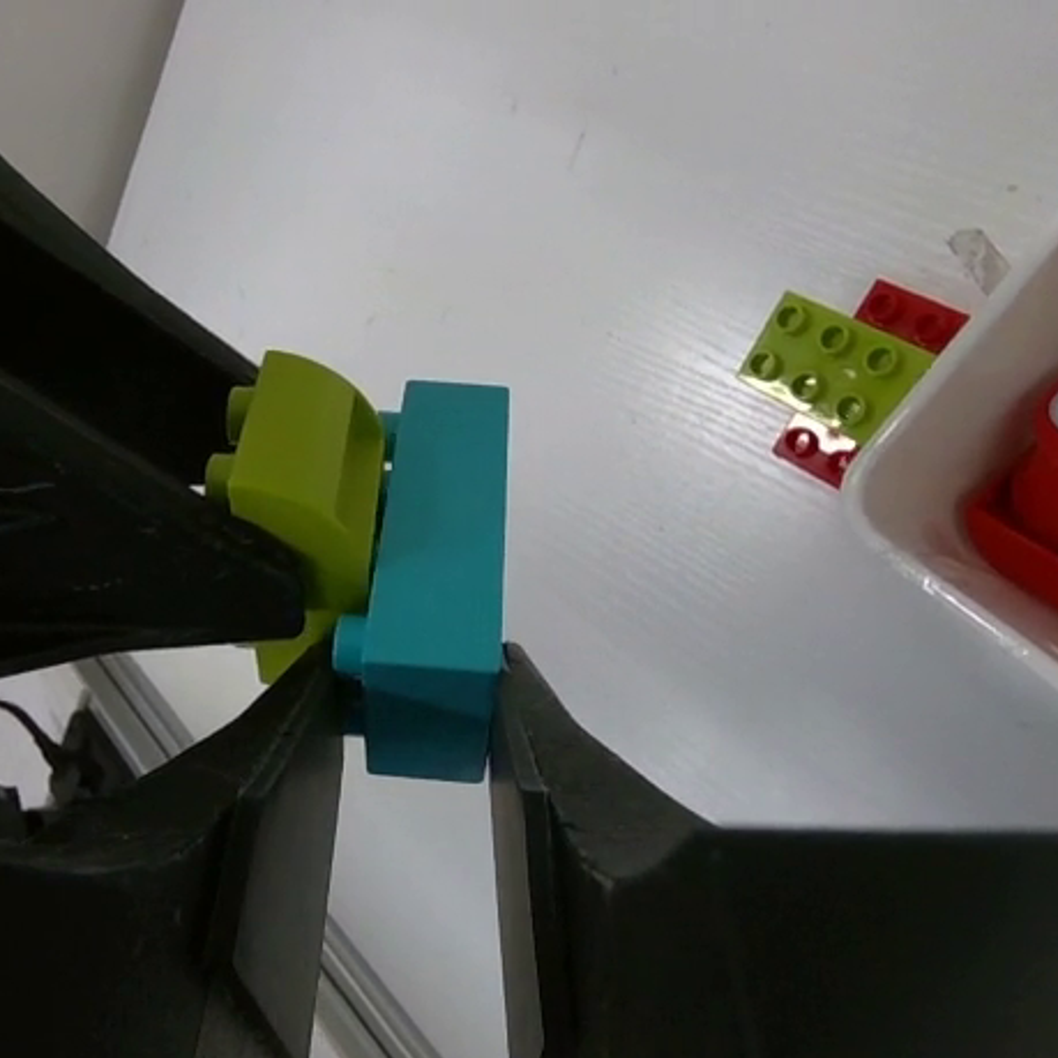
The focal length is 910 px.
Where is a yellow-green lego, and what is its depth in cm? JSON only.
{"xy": [303, 471], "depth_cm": 13.0}
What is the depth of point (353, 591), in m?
0.14
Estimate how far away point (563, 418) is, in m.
0.38
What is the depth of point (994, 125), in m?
0.28
